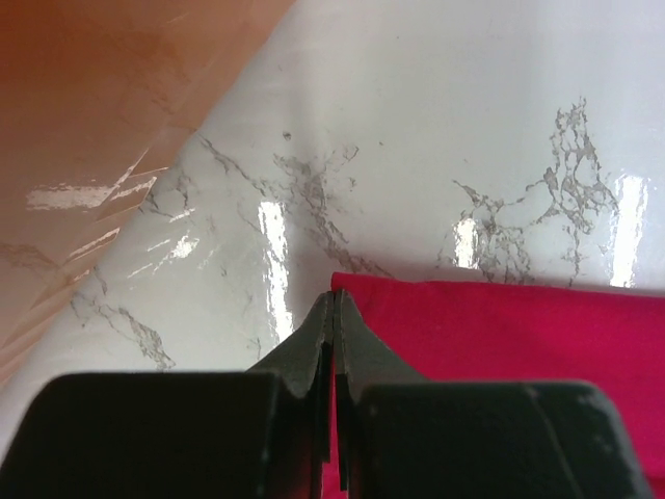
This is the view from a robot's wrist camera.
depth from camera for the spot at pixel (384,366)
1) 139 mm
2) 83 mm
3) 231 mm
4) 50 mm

2

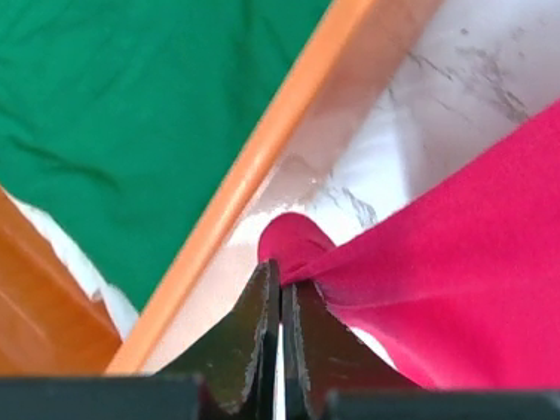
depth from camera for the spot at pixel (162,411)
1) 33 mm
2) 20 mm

1

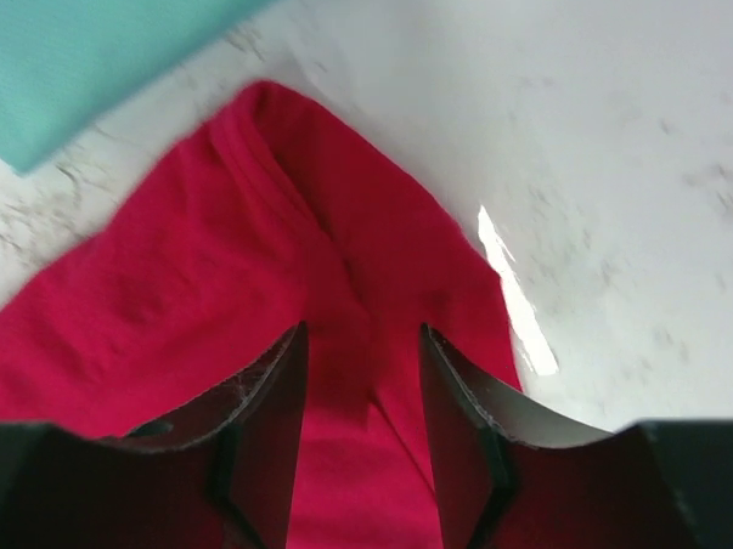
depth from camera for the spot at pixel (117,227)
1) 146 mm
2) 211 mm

1

